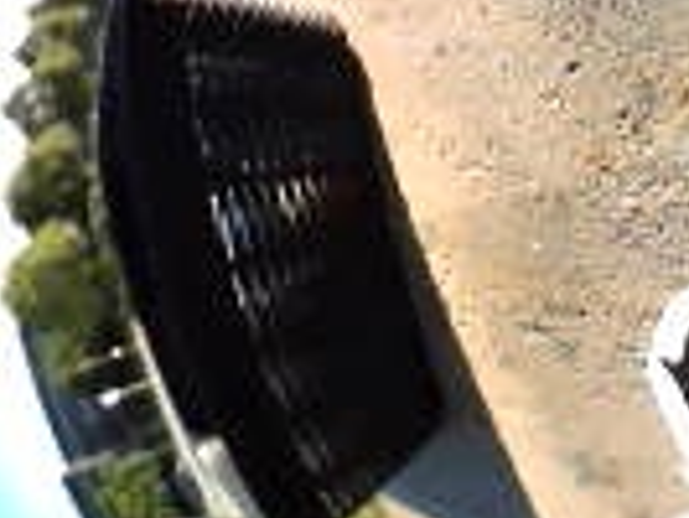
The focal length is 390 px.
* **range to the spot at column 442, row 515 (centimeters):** 32.0
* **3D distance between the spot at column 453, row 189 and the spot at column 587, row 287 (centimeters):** 8.9
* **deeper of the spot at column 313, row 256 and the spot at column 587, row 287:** spot at column 313, row 256
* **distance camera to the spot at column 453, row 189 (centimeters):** 20.5
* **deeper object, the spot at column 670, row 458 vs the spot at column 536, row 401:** spot at column 536, row 401
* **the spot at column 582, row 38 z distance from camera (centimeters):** 12.9
